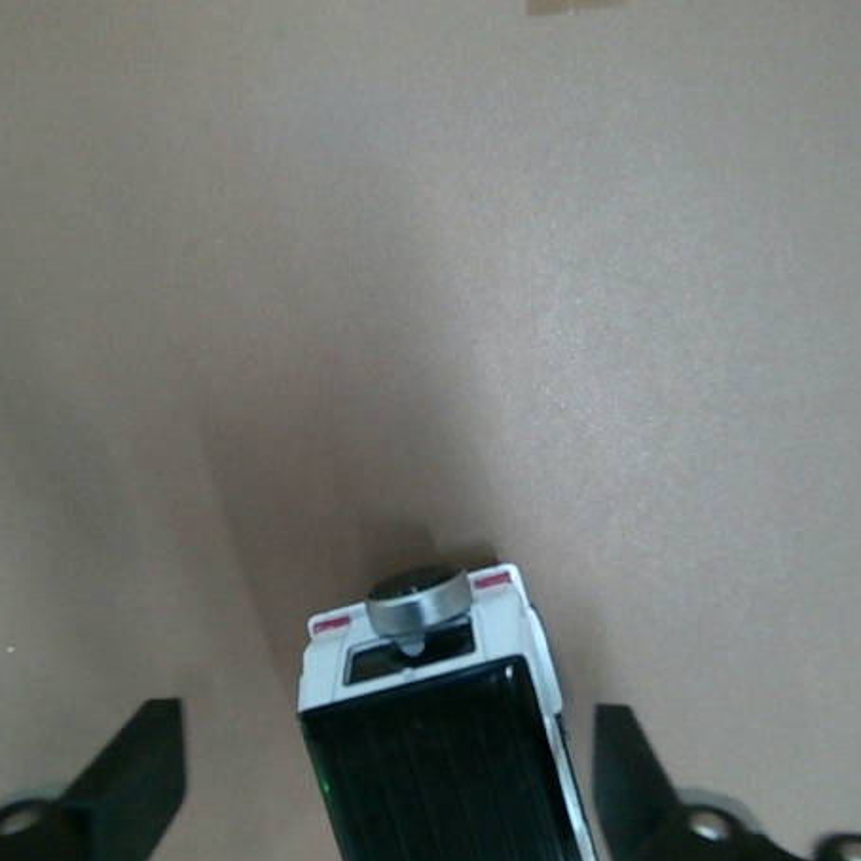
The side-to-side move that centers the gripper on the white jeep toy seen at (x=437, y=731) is 9 millimetres to the right.
